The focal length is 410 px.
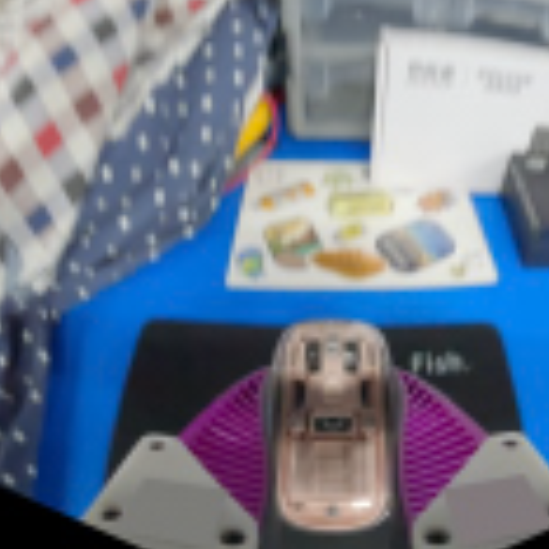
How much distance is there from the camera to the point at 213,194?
0.334 metres

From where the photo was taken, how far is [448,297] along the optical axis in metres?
0.292

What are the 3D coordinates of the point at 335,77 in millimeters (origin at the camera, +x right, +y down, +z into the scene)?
(55, -185, 353)

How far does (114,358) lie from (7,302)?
94 millimetres

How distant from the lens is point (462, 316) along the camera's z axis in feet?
0.916

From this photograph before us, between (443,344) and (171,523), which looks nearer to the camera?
(171,523)

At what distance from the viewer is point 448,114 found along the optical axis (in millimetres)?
297

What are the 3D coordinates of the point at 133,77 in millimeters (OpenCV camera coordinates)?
(-113, -146, 277)

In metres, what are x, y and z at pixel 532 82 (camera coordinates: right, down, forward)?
(0.206, -0.150, 0.255)

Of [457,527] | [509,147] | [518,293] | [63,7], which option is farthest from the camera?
[509,147]

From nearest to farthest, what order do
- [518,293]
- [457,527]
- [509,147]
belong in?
[457,527]
[518,293]
[509,147]

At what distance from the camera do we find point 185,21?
318 millimetres

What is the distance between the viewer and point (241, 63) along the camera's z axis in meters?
0.308

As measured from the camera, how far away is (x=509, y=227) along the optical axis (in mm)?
325

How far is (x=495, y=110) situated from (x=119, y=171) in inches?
11.90

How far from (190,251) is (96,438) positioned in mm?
177

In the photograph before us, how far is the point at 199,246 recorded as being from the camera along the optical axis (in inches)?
13.83

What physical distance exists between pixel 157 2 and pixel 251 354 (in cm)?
29.2

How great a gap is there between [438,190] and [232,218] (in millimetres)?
194

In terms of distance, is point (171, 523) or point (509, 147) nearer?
point (171, 523)

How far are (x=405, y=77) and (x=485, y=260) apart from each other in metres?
0.163

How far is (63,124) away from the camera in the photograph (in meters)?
0.240
